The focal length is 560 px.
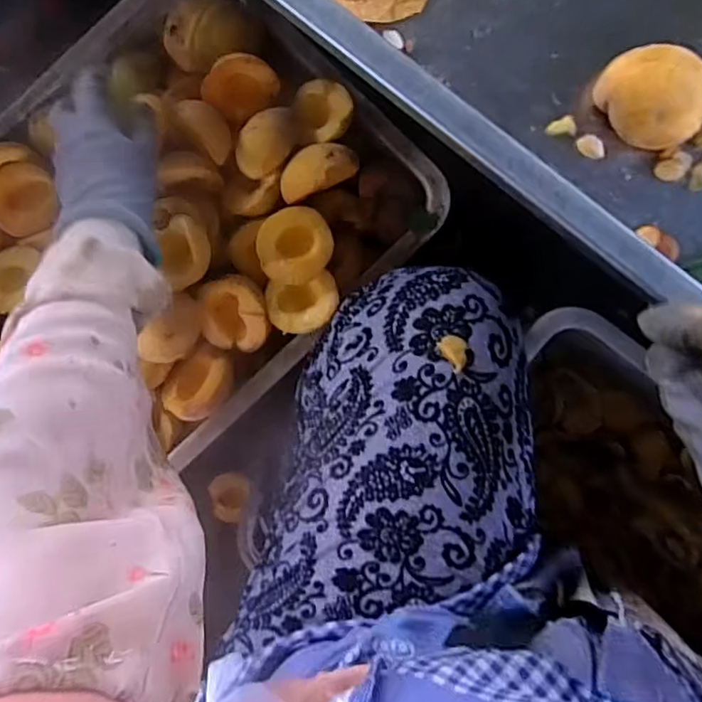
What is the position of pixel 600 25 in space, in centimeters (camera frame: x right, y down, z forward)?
(16.6, -22.1, 36.6)

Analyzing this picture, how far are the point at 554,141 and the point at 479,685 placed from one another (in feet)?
0.99

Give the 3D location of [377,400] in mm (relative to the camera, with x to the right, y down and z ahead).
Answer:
(15, 28, 411)

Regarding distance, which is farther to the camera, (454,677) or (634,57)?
(634,57)

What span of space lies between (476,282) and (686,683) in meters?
0.28

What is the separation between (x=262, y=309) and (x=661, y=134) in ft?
1.02

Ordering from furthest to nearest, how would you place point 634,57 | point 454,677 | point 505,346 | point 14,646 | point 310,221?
point 310,221
point 505,346
point 634,57
point 454,677
point 14,646

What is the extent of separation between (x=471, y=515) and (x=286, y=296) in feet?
0.73

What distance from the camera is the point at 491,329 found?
0.41 meters

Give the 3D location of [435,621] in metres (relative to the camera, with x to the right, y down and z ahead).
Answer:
(0.045, 0.151, 0.377)

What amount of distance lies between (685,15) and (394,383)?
31.7 centimetres

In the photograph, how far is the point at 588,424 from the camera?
591mm

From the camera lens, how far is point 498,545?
42.1 cm

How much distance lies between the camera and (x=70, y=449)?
0.906 feet

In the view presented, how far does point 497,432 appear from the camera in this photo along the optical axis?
0.41m

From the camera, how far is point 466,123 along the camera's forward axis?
0.31 meters

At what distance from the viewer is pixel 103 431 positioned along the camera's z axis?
0.30 m

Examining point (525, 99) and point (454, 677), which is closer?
point (454, 677)

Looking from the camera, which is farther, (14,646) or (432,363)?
(432,363)

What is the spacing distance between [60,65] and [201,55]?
0.14 meters

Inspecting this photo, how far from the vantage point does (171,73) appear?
0.52 metres

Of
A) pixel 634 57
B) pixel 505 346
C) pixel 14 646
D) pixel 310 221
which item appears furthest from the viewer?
pixel 310 221

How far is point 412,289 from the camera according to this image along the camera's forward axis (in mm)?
427
